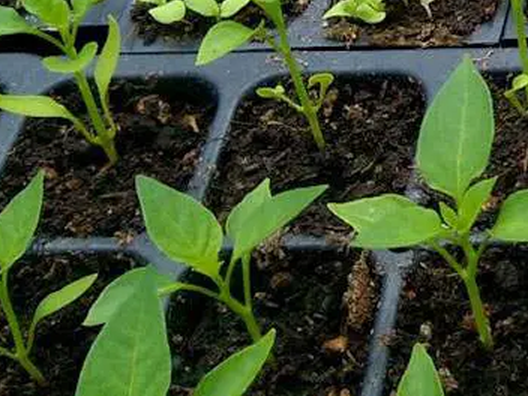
> Estimate the camera's range to the small sprout seen at (458,192). Give it in inches.
About 20.9 inches from the camera.
> Estimate the camera's range to pixel (347,93). Give it in inches.
About 25.5 inches from the camera.
> Estimate the camera's range to pixel (291,264). Give it in inches.
About 23.4 inches from the camera.
> Estimate the camera's range to pixel (260,156). Give it in inches.
About 24.8 inches from the camera.
> Estimate the camera's range to pixel (90,183). Give it in inches.
About 25.0 inches from the camera.
